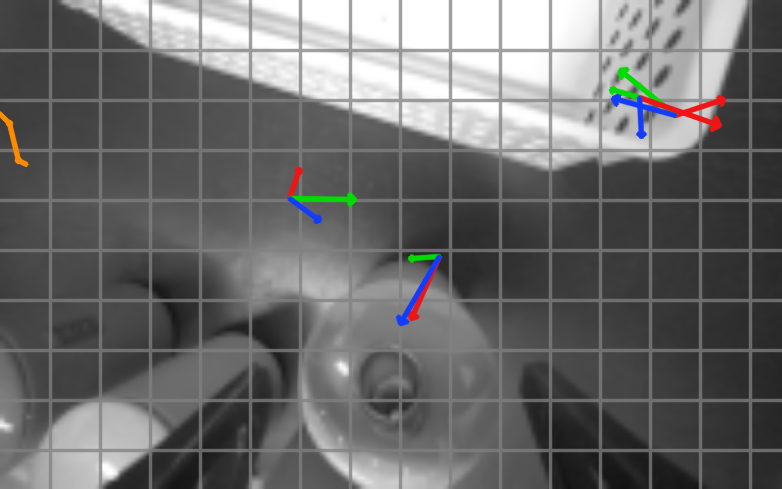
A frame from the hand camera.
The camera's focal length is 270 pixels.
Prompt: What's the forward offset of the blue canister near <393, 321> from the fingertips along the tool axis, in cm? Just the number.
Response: 1.7

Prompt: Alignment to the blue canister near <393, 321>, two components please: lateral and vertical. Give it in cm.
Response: right 0.0, then up 1.3

